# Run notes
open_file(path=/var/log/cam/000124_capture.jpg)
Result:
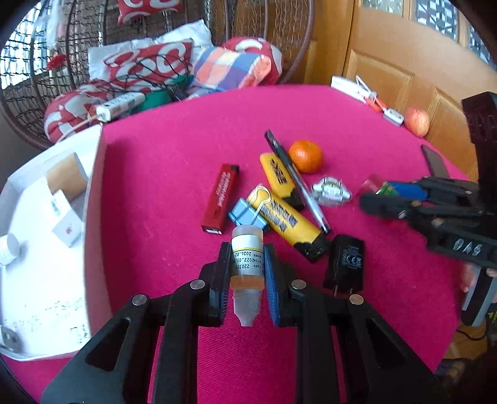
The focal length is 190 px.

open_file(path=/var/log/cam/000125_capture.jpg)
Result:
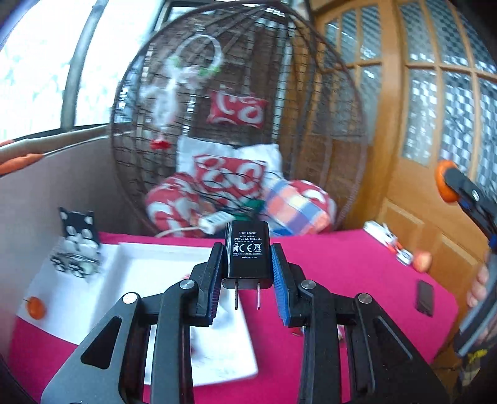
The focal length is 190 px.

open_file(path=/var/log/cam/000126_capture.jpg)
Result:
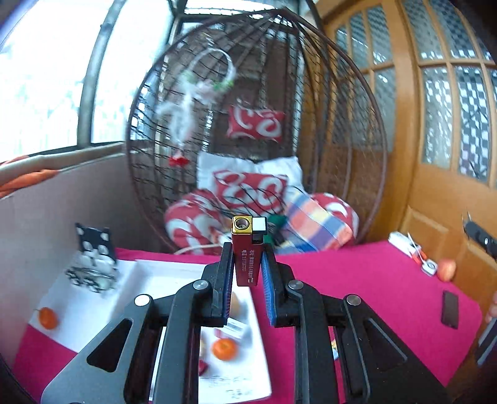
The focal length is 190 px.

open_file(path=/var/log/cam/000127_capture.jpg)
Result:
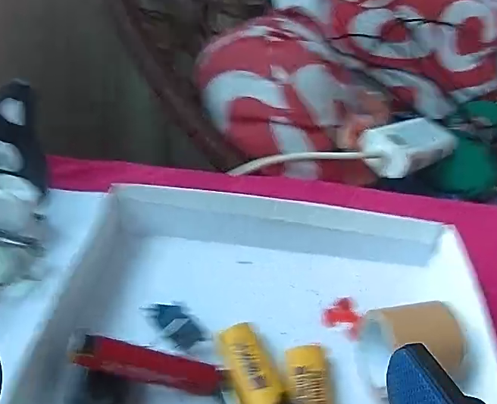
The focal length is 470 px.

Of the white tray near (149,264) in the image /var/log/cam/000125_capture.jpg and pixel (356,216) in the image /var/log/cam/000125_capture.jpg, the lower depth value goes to the white tray near (149,264) in the image /var/log/cam/000125_capture.jpg.
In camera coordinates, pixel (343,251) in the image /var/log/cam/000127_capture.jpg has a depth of fourteen inches.
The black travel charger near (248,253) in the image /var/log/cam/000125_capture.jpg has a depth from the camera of four inches.
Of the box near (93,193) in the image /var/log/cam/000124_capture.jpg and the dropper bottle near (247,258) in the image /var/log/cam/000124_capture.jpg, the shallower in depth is the dropper bottle.
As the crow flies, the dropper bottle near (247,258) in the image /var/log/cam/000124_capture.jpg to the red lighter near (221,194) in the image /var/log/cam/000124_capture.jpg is three inches.
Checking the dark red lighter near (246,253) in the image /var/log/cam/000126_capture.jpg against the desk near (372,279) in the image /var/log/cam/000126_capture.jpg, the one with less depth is the dark red lighter.
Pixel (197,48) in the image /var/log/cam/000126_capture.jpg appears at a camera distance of twenty-one inches.
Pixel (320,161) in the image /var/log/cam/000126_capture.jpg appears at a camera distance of thirty-nine inches.
